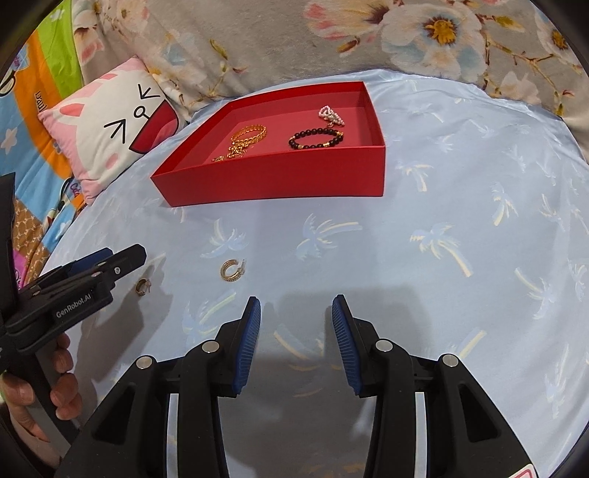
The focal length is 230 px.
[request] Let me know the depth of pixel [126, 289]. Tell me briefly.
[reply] Depth: 179 mm.
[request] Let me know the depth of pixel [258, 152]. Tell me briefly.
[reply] Depth: 282 mm.
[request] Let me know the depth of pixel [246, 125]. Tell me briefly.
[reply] Depth: 360 mm.
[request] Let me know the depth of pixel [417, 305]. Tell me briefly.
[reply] Depth: 122 mm.
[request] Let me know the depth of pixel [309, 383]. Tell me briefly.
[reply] Depth: 108 mm.
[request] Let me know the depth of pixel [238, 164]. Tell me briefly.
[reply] Depth: 183 mm.
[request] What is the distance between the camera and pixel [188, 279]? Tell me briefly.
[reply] The depth is 171 mm.
